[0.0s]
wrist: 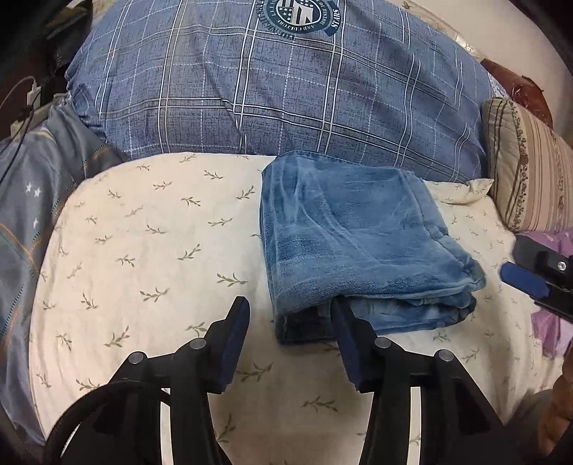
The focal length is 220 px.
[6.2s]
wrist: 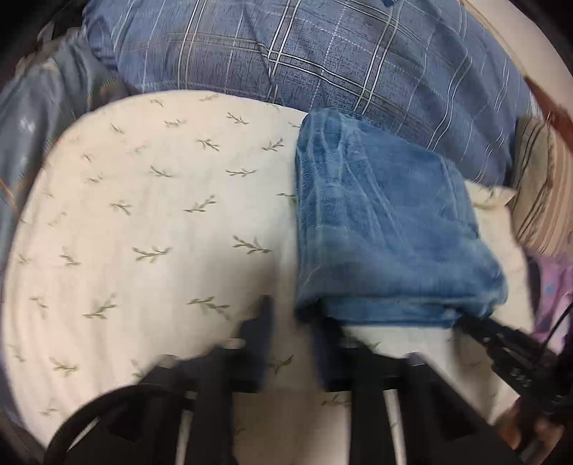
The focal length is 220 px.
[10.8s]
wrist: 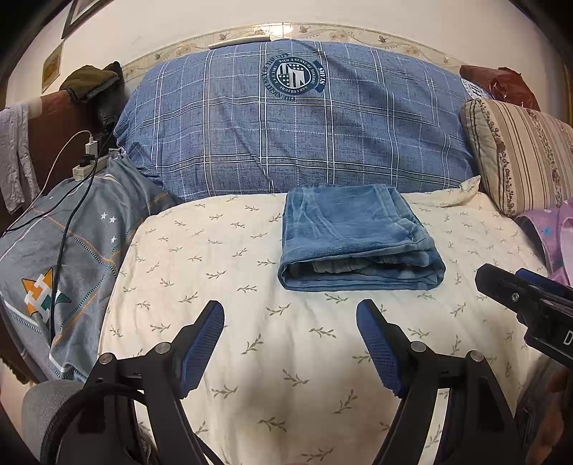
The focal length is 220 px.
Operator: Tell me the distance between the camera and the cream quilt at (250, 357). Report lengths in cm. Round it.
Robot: It's 19 cm away.
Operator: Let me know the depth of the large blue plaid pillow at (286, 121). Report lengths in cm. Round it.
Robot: It's roughly 46 cm from the lens.
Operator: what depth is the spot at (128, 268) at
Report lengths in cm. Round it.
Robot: Estimated at 30 cm.
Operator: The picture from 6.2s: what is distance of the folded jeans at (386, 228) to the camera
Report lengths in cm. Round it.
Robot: It's roughly 12 cm from the lens.
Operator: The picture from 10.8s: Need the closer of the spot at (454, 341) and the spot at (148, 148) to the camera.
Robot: The spot at (454, 341).
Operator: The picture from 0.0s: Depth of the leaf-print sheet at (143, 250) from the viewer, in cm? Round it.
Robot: 18 cm.
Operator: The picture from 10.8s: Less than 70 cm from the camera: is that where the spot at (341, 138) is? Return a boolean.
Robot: true
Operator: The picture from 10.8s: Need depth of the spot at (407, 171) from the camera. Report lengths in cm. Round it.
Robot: I'd estimate 47 cm.
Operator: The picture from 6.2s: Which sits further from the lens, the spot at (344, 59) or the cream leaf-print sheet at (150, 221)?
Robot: The farther one is the spot at (344, 59).
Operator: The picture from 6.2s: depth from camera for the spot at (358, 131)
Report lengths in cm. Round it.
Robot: I'd estimate 17 cm.
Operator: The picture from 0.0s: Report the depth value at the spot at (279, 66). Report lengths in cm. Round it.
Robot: The camera is 29 cm from the spot at (279, 66).
